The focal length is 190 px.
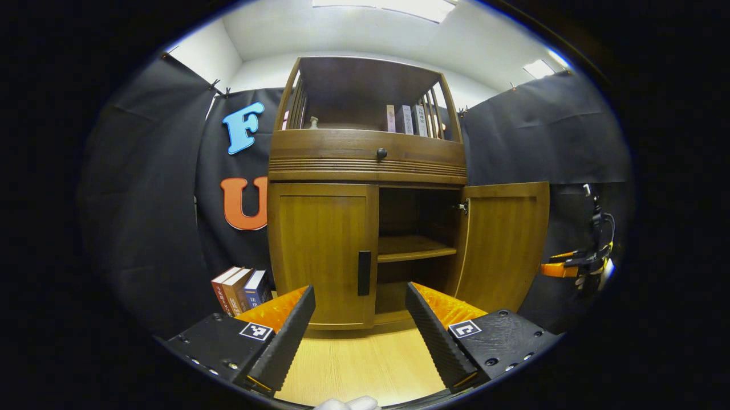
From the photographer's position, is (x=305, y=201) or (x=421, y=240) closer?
(x=305, y=201)

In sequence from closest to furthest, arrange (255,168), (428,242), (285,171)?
(285,171)
(428,242)
(255,168)

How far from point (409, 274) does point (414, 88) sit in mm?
957

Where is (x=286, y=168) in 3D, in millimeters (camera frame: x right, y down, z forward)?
(-178, -103, 387)

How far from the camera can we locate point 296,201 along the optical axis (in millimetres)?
397

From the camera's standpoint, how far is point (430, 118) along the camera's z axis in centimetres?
63.9

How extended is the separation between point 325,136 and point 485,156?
3.336ft

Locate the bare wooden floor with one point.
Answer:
(359, 364)

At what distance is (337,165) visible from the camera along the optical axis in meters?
0.410

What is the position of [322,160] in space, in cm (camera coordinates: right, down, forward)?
(-9.4, -12.6, 40.3)

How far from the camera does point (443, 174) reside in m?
0.456

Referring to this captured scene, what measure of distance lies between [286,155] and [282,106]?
172 millimetres

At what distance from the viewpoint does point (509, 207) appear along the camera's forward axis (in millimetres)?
313

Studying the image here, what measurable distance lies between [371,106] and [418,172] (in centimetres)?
53.9

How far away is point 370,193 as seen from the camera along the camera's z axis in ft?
1.406

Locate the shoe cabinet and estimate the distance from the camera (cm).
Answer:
(365, 194), 42.6 cm

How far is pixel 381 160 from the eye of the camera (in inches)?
16.86

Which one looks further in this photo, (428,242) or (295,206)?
(428,242)

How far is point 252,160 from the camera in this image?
75.3cm
